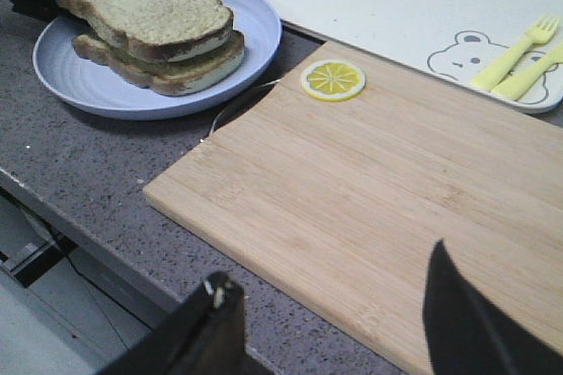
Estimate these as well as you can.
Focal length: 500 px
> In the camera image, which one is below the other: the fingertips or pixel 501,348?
Pixel 501,348 appears below the fingertips in the camera image.
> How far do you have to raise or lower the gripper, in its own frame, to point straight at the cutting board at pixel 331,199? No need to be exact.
The gripper should go 7cm down.
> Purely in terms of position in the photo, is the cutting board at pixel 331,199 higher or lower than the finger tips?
In the photo, the cutting board at pixel 331,199 appears higher than the finger tips.
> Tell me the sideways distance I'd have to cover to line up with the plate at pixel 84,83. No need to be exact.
It comes to 23cm to the left.
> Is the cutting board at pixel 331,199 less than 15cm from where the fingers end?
No.
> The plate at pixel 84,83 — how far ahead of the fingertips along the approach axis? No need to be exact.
Approximately 36cm.
